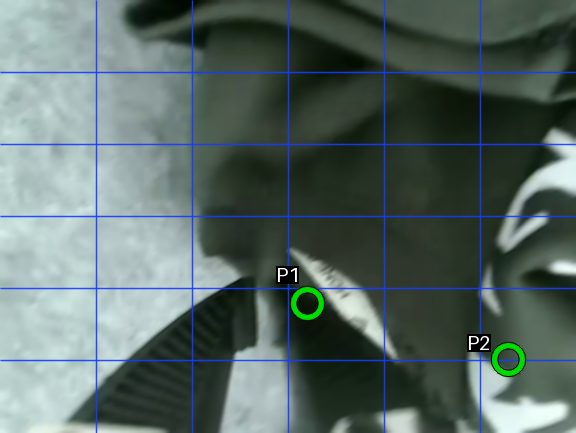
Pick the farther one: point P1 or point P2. point P1
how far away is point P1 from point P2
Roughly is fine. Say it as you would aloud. five centimetres
